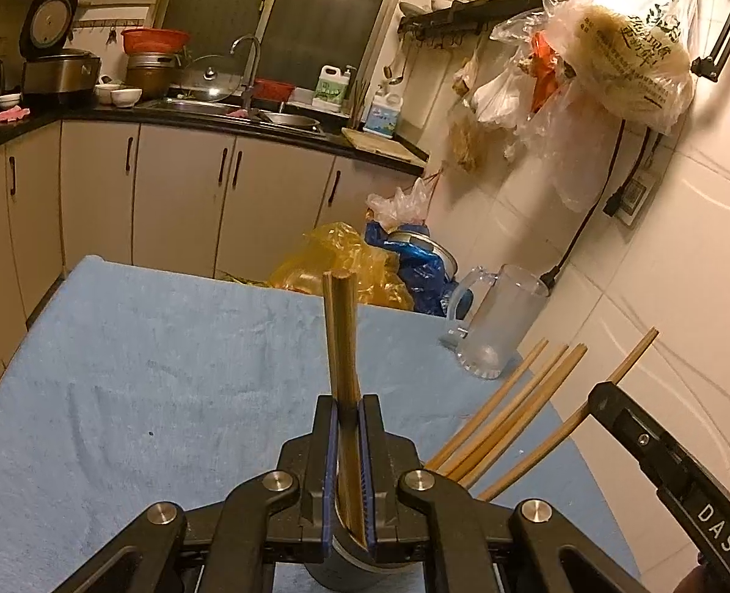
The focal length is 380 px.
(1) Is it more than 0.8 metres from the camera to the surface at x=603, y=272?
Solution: No
